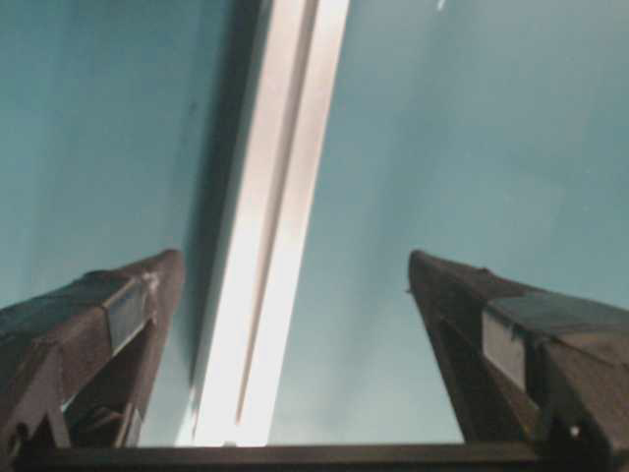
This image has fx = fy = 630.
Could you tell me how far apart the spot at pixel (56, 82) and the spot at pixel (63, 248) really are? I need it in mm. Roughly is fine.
Estimated: 80 millimetres.
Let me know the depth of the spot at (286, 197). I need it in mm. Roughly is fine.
Its depth is about 301 millimetres.
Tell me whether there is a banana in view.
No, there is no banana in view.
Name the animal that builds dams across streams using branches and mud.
The beaver
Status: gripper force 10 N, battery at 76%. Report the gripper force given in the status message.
The gripper force is 10 N.
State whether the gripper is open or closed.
It is open.
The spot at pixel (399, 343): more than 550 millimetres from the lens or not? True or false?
False
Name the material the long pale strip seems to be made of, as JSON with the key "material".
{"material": "metal"}
